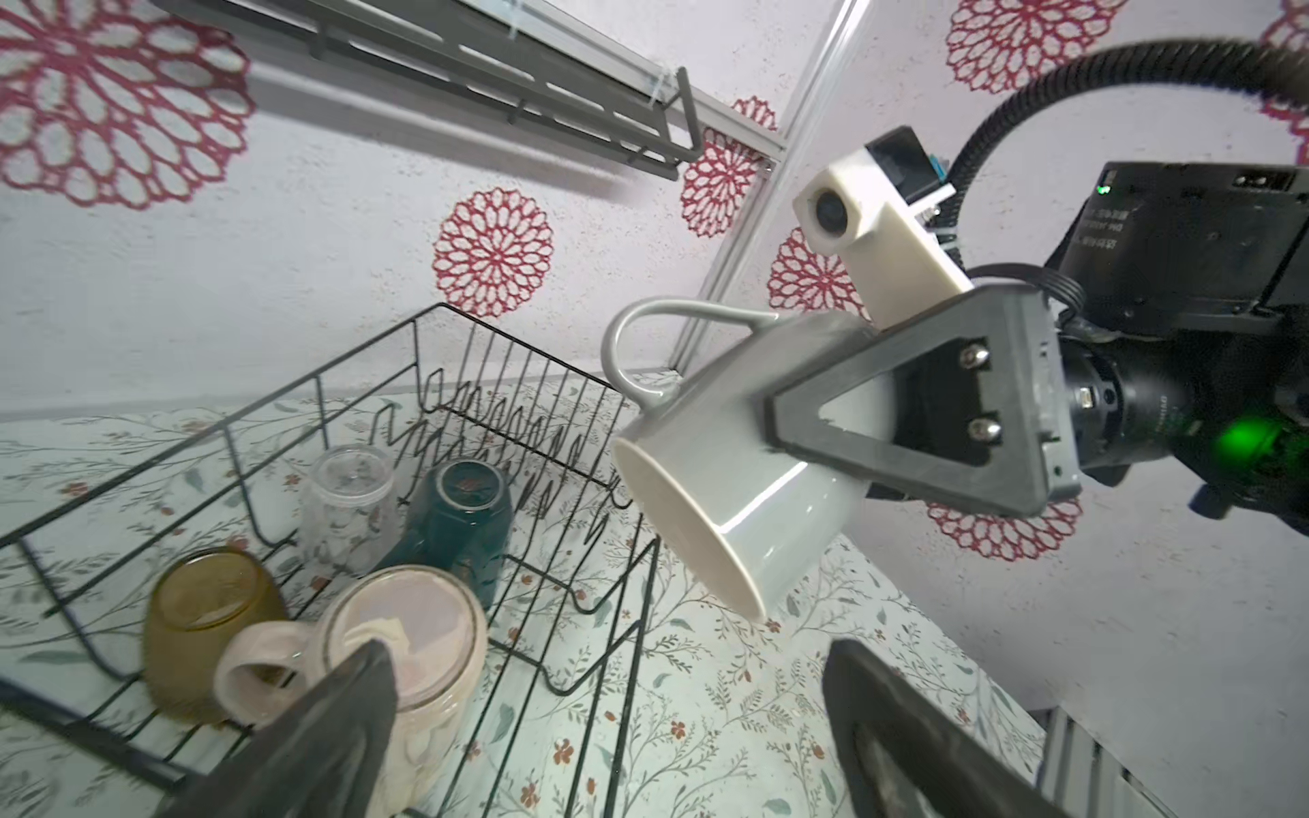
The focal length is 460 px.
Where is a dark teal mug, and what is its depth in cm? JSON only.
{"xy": [461, 509], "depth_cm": 30.5}
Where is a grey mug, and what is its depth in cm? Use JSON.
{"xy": [747, 509], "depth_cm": 12.3}
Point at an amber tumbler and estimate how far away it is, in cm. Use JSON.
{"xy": [215, 592], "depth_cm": 24.9}
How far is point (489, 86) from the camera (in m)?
0.366
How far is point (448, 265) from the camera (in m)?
0.551
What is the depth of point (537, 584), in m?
0.437
